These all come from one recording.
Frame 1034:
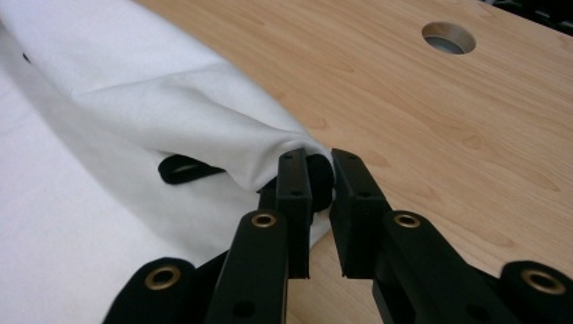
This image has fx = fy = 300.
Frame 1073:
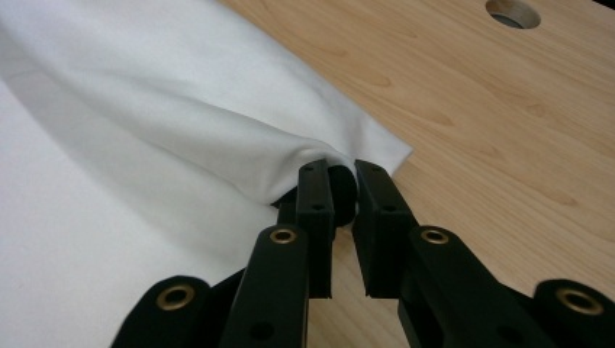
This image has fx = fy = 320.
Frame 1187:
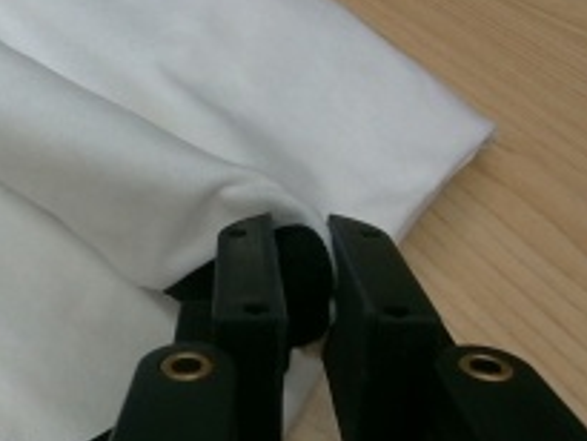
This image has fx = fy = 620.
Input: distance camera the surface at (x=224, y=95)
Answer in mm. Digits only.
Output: 192
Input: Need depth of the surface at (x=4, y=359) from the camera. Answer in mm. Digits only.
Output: 141
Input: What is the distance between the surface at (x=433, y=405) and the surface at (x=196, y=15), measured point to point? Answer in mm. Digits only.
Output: 172
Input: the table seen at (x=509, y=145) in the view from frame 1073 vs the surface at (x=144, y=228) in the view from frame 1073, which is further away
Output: table seen at (x=509, y=145) in the view from frame 1073
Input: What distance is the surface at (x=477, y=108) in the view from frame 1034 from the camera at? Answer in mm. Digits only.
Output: 229
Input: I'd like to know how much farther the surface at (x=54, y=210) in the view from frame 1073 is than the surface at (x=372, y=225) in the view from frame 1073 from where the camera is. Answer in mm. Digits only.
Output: 76
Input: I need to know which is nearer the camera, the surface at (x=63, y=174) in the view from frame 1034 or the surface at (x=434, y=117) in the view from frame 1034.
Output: surface at (x=63, y=174) in the view from frame 1034
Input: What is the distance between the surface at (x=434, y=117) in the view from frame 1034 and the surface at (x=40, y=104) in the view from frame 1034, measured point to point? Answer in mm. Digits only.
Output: 288
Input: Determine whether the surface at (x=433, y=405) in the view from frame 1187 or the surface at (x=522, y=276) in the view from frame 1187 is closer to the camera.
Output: surface at (x=433, y=405) in the view from frame 1187
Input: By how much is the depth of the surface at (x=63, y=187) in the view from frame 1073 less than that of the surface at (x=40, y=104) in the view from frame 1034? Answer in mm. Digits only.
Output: 48
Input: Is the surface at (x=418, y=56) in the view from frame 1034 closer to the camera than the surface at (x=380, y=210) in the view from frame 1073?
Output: No
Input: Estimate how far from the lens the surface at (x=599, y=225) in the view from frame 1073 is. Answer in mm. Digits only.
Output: 178
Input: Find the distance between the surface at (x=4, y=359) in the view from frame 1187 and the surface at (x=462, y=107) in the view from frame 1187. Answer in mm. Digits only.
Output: 154
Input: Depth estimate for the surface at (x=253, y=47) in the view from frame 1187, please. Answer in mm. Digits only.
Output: 205
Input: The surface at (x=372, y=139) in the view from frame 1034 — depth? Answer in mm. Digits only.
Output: 209
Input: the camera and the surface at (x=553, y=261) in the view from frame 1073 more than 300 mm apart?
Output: No
